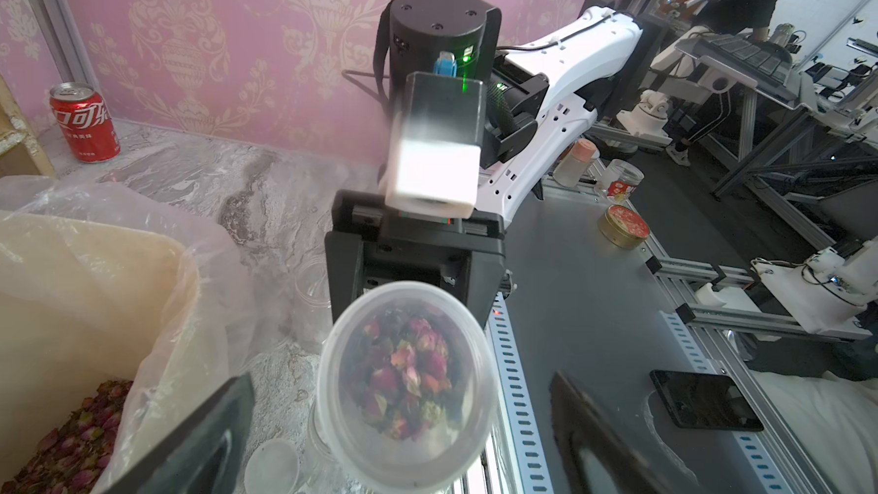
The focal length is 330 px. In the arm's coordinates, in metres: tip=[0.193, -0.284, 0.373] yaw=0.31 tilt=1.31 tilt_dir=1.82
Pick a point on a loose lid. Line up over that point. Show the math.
Loose lid: at (271, 471)
Where the gripper would land: (395, 401)
Error right in the picture ≈ -0.063 m
Error up in the picture ≈ 0.044 m, ignoring height (the point only appears below the landing spot because of the viewpoint)
Picture right, in the arm's axes = (cos(yaw), sin(yaw)) = (cos(0.31), sin(0.31)) = (0.952, 0.305)
Picture up, in the arm's axes = (-sin(yaw), cos(yaw)) = (-0.305, 0.952)
Move = error right * picture right + error up * picture up = -0.063 * (0.952, 0.305) + 0.044 * (-0.305, 0.952) = (-0.073, 0.023) m
New position = tip + move = (0.193, -0.284) + (-0.073, 0.023) = (0.120, -0.261) m
Distance to move = sqrt((-0.073)^2 + 0.023^2) = 0.077 m
Lined up to begin with (within 0.02 m)? 0.077 >= 0.02, so no
